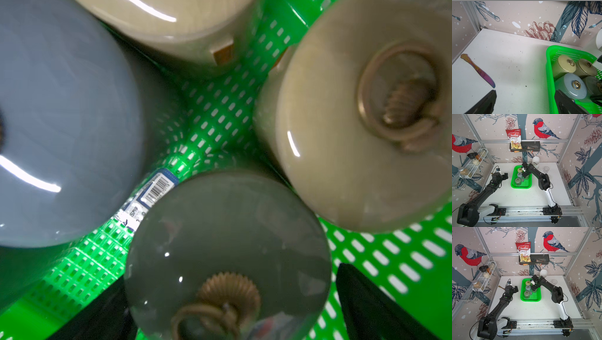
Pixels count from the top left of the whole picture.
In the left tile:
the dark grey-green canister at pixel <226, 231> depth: 6cm.
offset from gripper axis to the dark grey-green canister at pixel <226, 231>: 0cm left; 4cm up.
